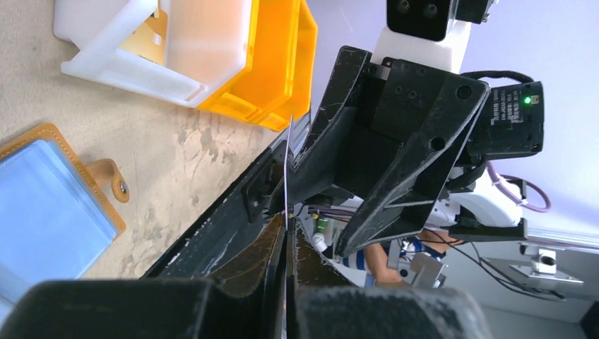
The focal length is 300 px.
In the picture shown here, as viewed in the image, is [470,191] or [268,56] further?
[268,56]

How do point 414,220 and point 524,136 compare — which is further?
point 524,136

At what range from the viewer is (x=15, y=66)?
17.2 cm

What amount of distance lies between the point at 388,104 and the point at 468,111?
52mm

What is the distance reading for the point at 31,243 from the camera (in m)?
0.179

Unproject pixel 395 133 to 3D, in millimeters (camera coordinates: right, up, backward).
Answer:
(62, 26, -205)

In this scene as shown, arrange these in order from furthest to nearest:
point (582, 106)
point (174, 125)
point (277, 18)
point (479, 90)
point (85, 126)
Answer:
point (582, 106) > point (277, 18) > point (174, 125) > point (85, 126) > point (479, 90)

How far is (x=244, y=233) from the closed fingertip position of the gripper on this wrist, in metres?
0.357

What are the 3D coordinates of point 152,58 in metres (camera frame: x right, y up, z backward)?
(-0.131, 0.098, -0.260)

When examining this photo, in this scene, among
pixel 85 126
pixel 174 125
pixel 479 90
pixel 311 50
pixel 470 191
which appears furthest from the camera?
pixel 311 50

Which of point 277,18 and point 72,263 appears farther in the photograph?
point 277,18

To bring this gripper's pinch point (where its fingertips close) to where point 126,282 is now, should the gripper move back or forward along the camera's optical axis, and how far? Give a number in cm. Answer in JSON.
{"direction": "back", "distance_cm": 11.6}

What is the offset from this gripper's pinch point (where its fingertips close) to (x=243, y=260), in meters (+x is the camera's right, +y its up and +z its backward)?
(-0.010, -0.002, 0.060)

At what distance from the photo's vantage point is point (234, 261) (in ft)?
0.289

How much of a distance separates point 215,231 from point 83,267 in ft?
0.637

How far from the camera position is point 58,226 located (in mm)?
192

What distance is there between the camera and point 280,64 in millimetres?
380

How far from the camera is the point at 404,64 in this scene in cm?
19.3

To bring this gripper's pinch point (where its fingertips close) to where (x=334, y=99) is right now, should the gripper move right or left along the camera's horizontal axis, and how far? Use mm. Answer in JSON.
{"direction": "right", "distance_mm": 28}

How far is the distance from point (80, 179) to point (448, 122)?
238mm

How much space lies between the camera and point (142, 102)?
0.265 meters

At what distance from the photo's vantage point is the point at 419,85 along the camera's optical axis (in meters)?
0.189

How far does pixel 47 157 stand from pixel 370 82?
8.28 inches

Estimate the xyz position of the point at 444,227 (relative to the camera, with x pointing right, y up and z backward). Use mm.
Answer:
(238, -93, -512)

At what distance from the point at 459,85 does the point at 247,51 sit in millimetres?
182

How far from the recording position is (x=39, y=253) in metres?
0.185

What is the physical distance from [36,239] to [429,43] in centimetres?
27.2
